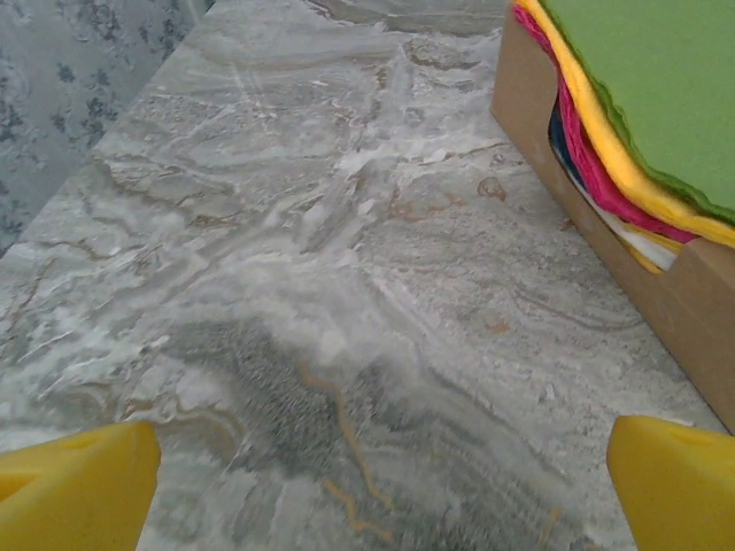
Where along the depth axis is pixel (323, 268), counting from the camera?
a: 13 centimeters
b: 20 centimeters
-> b
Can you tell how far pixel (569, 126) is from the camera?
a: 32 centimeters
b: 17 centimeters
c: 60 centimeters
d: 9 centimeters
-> b
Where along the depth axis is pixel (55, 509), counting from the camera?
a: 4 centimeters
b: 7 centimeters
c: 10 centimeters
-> b
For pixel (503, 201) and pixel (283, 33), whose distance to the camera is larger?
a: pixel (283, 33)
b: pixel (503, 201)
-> a
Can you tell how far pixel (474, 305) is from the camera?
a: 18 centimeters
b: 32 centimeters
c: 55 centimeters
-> a
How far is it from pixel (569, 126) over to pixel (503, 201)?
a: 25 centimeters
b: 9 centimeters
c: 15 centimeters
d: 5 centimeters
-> d
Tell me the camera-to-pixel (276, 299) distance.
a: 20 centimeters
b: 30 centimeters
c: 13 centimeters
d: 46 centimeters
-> a
